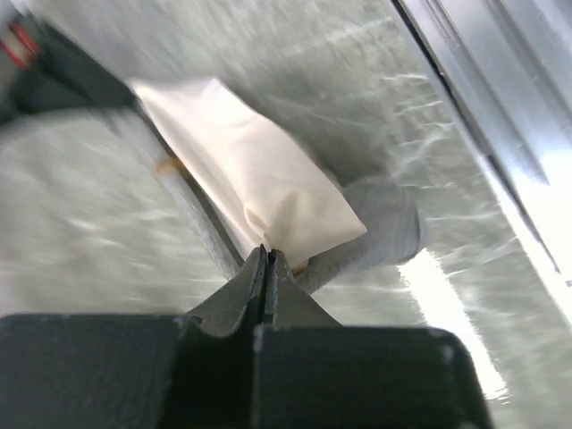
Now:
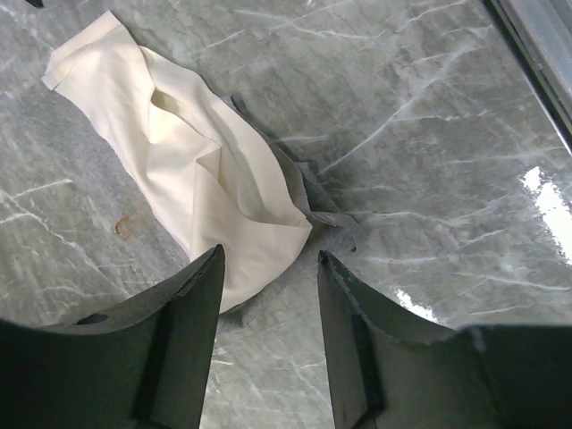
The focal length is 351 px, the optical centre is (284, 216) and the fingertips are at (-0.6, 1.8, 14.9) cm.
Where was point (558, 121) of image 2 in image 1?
[500, 193]
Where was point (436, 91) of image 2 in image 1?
[415, 167]
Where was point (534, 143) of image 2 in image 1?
[484, 209]
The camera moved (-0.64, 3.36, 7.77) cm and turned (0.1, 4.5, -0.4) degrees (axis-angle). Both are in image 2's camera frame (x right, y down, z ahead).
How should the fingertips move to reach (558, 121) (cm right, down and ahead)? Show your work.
Match in image 1: (500, 193)
Lens distortion: small
Corrected for the turn = (500, 193) rotated by (-0.1, -4.5, 0.4) degrees = (464, 196)
Shift in x = 464 − 558 = -94 px
Pixels from centre = 464 − 284 = 180 px
Depth = (focal length × move right − pixels from centre × move ahead) ÷ shift = (351 × (-0.64) − 180 × 7.77) ÷ (-94) = (-224.64 − 1398.6) ÷ (-94) = -1623.24 ÷ (-94) = 17.3 cm
Right of the camera ≈ 13.7 cm
Down from the camera ≈ -4.8 cm
From the fingertips = (right, down, depth) − fingertips = (13.7, -4.8, 17.3) − (-0.6, 1.8, 14.9) = (14.3, -6.6, 2.4) cm
Between the fingers? no
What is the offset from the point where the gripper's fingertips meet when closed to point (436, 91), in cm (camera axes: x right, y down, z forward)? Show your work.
Match in image 1: (415, 167)
Lens distortion: small
Corrected for the turn = (415, 167) rotated by (-0.1, -4.5, 0.4) degrees = (385, 170)
Shift in y = 170 − 91 = 79 px
Pixels from centre = 170 − 216 = -46 px
Depth = (focal length × move down − pixels from centre × move ahead) ÷ shift = (351 × 3.36 − (-46) × 7.77) ÷ 79 = (1179.36 − (-357.42)) ÷ 79 = 1536.78 ÷ 79 = 19.5 cm
Right of the camera = (x − centre x) × depth ÷ focal length = (436 − 284) × 19.5 ÷ 351 = 8.4 cm
Down from the camera = (y − centre y) × depth ÷ focal length = (91 − 216) × 19.5 ÷ 351 = -6.9 cm
From the fingertips = (right, down, depth) − fingertips = (8.4, -6.9, 19.5) − (-0.6, 1.8, 14.9) = (9.0, -8.7, 4.6) cm
Between the fingers? no
